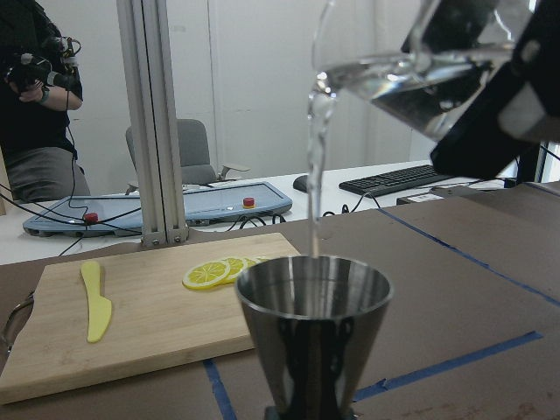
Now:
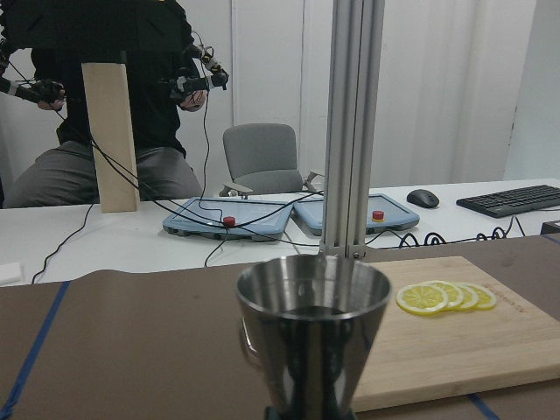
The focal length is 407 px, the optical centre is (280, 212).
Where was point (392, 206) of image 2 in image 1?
[271, 192]
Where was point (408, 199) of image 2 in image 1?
[293, 185]
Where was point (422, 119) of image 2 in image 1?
[336, 109]
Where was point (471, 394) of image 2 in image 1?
[206, 359]
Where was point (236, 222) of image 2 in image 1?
[99, 218]
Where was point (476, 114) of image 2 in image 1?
hidden
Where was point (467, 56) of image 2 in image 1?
[370, 46]
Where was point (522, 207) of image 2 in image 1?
[397, 186]
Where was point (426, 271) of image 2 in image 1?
[233, 249]
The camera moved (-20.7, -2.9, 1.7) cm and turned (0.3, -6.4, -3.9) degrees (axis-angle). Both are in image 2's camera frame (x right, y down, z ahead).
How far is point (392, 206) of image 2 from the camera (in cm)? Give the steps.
Match in image 1: (271, 192)
Lens distortion: small
With the camera's turn undone = (271, 192) rotated by (-0.3, 6.4, 3.9) degrees = (318, 195)
Disparity in x = 318 - 392 = -74 px
Pixels from centre = 318 - 280 = 38 px
Depth = (focal length * move right - pixels from centre * move ahead) / disparity = (407 * (-20.7) - 38 * 1.7) / (-74) = (-8424.9 - 64.6) / (-74) = -8489.5 / (-74) = 114.7 cm
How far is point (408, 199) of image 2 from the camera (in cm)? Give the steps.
Match in image 1: (293, 185)
Lens distortion: small
With the camera's turn undone = (293, 185) rotated by (-0.3, 6.4, 3.9) degrees = (341, 189)
Disparity in x = 341 - 408 = -67 px
Pixels from centre = 341 - 280 = 61 px
Depth = (focal length * move right - pixels from centre * move ahead) / disparity = (407 * (-20.7) - 61 * 1.7) / (-67) = (-8424.9 - 103.7) / (-67) = -8528.6 / (-67) = 127.3 cm
